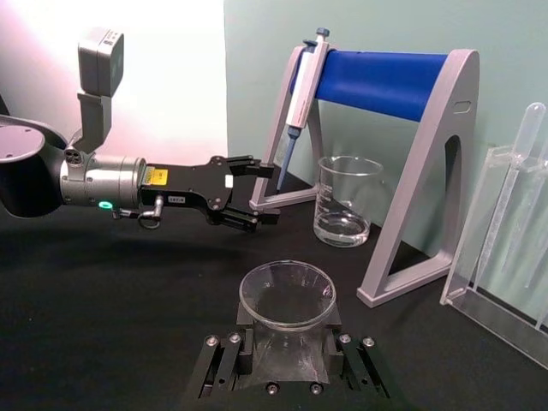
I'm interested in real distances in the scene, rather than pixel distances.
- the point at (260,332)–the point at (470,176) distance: 38 centimetres
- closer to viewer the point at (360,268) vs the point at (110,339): the point at (110,339)
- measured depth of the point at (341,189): 47 centimetres
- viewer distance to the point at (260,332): 14 centimetres
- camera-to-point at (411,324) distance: 36 centimetres
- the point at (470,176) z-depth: 41 centimetres
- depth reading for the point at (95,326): 34 centimetres
